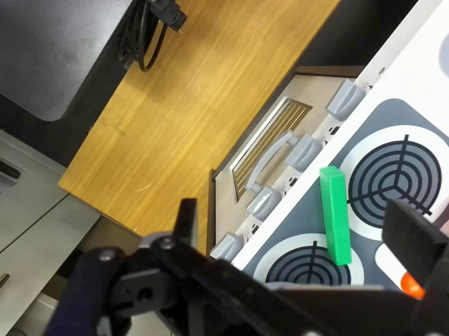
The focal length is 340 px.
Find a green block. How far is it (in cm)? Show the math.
Pixel: (333, 194)
Endpoints: (330, 166), (341, 265)
Size in the image = √((341 − 330)² + (265 − 166)²) = 100 px
Real size ≈ 9.6 cm
Distance from the camera = focal length × real size ÷ size in the image = 340 × 9.6 ÷ 100 = 32.6 cm
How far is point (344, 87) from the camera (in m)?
0.36
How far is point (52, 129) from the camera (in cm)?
114.1
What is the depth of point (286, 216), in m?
0.34
